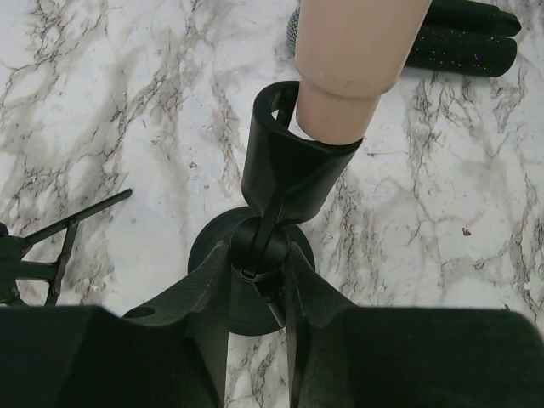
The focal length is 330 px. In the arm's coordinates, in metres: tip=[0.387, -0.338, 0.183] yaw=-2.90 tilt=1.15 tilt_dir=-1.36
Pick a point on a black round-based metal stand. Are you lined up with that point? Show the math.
Black round-based metal stand: at (252, 319)
Spot straight below the gripper: (259, 250)
Offset right in the picture ≈ -0.003 m
Offset up in the picture ≈ -0.035 m
Picture right, in the arm's axes = (cos(yaw), sin(yaw)) = (cos(-2.90), sin(-2.90)) = (-0.971, -0.239)
Picture up, in the arm's axes = (-sin(yaw), cos(yaw)) = (0.239, -0.971)
Move = offset right × picture right + offset up × picture up = -0.003 × (-0.971, -0.239) + (-0.035) × (0.239, -0.971) = (-0.005, 0.035) m
Goal = tip + move = (0.387, -0.338) + (-0.005, 0.035) = (0.382, -0.303) m
Distance to move = √((-0.005)² + 0.035²) = 0.035 m
Lined up (within 0.02 m)? 0.035 ≥ 0.02, so no
